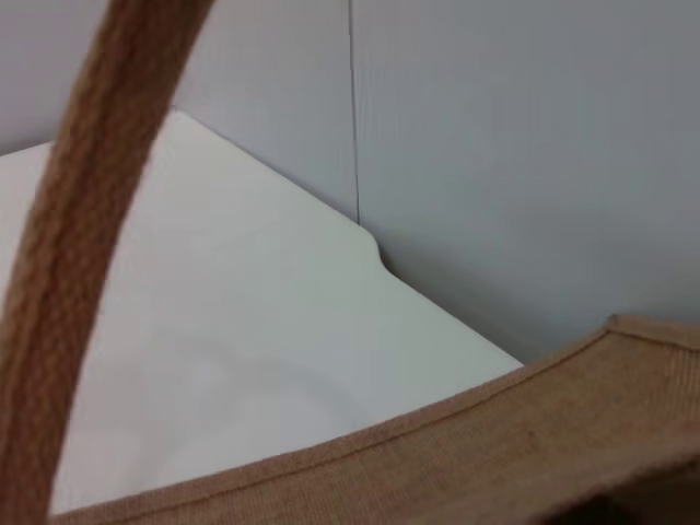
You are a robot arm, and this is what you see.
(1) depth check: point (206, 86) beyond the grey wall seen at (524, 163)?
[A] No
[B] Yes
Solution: [B]
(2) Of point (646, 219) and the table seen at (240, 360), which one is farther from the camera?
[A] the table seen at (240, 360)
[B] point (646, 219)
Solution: [A]
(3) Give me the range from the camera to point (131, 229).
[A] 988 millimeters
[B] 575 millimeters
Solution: [B]
